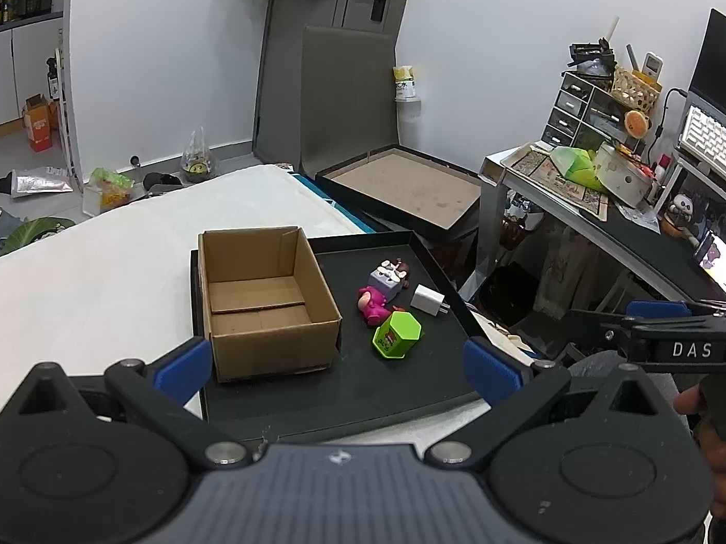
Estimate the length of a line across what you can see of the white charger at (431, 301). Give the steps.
Actual size ≈ 6.7 cm
Edges: (413, 294), (450, 310)
Size in pixels = √((450 − 413)² + (310 − 294)²) = 40 px
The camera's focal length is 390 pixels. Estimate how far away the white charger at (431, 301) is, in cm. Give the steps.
Distance from the camera = focal length × actual size ÷ size in pixels = 390 × 6.7 ÷ 40 = 65.3 cm
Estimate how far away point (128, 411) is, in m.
0.076
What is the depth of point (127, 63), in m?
1.301
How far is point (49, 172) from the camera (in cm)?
144.1
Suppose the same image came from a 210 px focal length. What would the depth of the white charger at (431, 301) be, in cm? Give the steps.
Distance from the camera = focal length × actual size ÷ size in pixels = 210 × 6.7 ÷ 40 = 35.2 cm
